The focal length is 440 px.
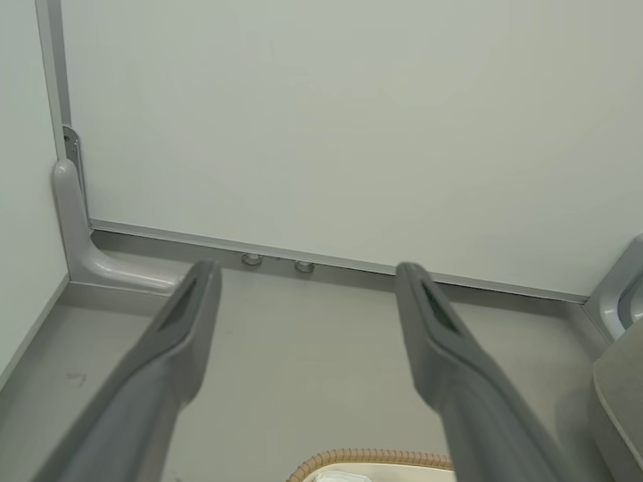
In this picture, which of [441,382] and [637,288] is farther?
[637,288]

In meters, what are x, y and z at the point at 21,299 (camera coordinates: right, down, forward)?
(-0.348, 0.068, 0.479)

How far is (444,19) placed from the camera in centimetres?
56.2

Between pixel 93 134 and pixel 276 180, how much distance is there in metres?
0.280

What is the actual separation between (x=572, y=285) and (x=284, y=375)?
59.1 cm

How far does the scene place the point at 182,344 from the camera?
3.12 inches

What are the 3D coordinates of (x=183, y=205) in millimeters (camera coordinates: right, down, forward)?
(-226, -61, 703)

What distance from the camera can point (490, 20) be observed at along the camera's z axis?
1.862 feet

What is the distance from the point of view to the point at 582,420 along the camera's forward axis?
2.332 ft

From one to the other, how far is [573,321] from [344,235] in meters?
0.544

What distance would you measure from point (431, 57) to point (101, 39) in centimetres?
43.6

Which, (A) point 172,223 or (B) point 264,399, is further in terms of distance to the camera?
(A) point 172,223

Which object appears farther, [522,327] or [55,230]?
[522,327]

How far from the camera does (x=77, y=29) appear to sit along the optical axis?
537 millimetres

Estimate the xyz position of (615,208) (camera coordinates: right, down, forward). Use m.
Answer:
(0.499, -0.057, 0.751)

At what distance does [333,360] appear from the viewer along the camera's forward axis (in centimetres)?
69.9

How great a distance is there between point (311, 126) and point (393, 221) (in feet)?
0.718

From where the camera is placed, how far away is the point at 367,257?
788mm

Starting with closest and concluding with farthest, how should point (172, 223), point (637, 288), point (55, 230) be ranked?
point (55, 230) < point (172, 223) < point (637, 288)

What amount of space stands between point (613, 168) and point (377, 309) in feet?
1.468

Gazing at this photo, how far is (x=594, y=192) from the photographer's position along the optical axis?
2.399 feet

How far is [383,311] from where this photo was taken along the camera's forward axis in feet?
2.688

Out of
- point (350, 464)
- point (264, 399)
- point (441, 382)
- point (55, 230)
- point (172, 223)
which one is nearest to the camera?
point (441, 382)
